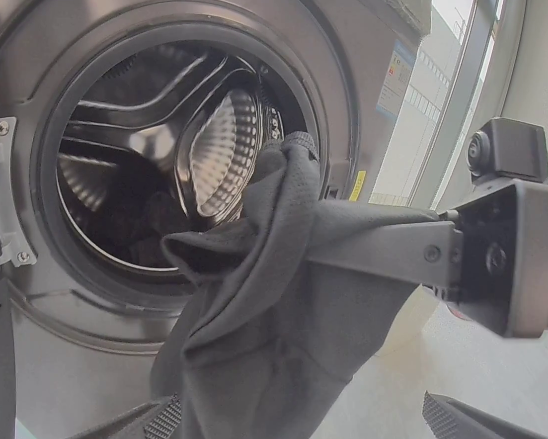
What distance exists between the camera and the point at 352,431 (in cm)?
42.8

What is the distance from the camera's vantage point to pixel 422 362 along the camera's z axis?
2.166 feet

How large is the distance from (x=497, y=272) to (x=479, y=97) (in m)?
2.256

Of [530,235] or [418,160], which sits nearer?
[530,235]

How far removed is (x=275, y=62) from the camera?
0.249 metres

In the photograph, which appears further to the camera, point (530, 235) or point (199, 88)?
point (199, 88)

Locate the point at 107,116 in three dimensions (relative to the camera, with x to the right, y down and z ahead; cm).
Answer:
(-29.4, -19.3, 41.4)

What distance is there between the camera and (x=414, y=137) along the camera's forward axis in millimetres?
1519

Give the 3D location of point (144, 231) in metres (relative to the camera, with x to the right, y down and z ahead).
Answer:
(-0.190, 0.012, 0.361)

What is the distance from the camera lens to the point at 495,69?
143.1 centimetres

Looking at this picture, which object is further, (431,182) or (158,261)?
(431,182)

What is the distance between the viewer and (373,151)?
0.383 m

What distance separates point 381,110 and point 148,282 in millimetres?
401

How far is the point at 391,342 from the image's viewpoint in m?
0.652

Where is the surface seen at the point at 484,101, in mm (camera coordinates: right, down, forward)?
(1522, -959, 1527)

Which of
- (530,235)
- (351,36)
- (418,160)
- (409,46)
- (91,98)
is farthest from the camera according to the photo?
(418,160)

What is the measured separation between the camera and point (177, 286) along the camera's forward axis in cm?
33.0

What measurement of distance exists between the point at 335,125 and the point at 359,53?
3.80 inches

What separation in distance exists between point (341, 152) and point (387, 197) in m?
1.404

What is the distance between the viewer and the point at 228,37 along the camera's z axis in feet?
0.702

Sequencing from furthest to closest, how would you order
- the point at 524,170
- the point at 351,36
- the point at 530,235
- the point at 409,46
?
1. the point at 409,46
2. the point at 351,36
3. the point at 524,170
4. the point at 530,235

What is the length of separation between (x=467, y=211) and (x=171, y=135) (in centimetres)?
50.3

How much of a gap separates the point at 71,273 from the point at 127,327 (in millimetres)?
98
